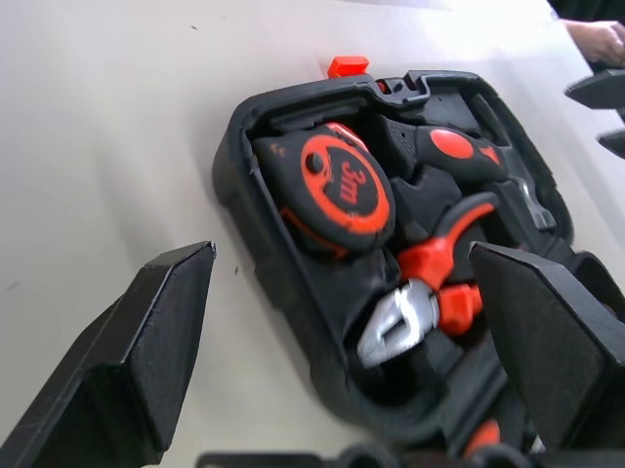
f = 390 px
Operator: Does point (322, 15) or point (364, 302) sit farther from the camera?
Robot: Point (322, 15) is more distant.
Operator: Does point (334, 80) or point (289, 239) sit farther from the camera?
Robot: Point (334, 80) is more distant.
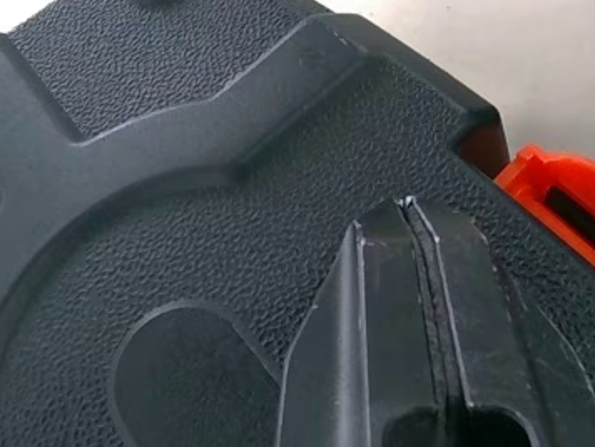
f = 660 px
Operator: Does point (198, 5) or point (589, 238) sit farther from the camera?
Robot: Point (198, 5) is more distant.
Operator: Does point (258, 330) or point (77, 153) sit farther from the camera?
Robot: Point (77, 153) is more distant.
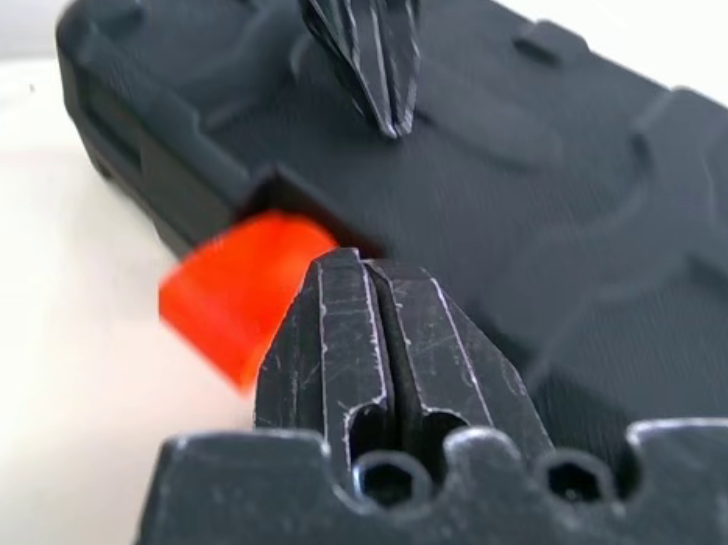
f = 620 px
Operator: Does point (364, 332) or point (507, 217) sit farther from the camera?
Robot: Point (507, 217) is more distant.
